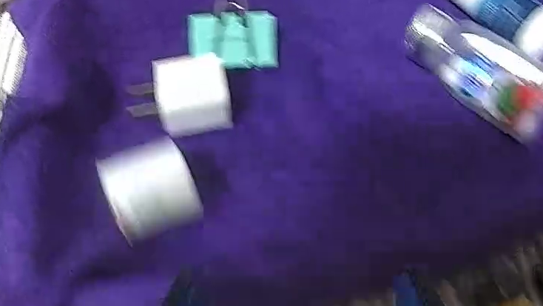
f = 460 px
Hey, quick one: which is bigger in the real world, the white charger cube at (192, 100) or the purple towel at (348, 170)? The purple towel
Regarding the picture, is the purple towel at (348, 170) down or up from the white charger cube at (192, 100)? Down
In the photo, is the purple towel at (348, 170) right or left of the white charger cube at (192, 100)? Right
